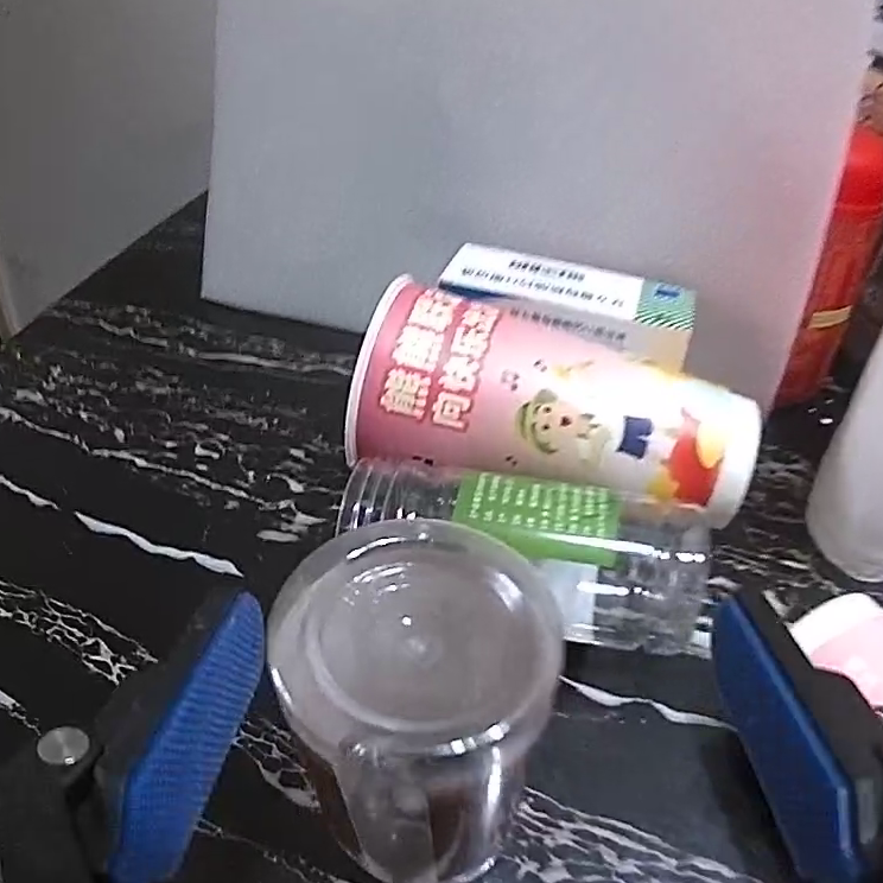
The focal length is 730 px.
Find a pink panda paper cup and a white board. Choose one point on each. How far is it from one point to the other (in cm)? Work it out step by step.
Pink panda paper cup: at (453, 379), depth ~ 28.5 cm
White board: at (631, 90), depth ~ 30.7 cm
Offset in the image plane ~ 15.4 cm
Depth offset = 30.7 - 28.5 = 2.2 cm
Distance = sqrt(offset in the image plane**2 + depth offset**2) = sqrt(15.4**2 + 2.2**2) = 15.6 cm
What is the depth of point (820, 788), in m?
0.07
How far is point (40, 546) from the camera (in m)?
0.29
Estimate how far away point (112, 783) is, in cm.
6.9
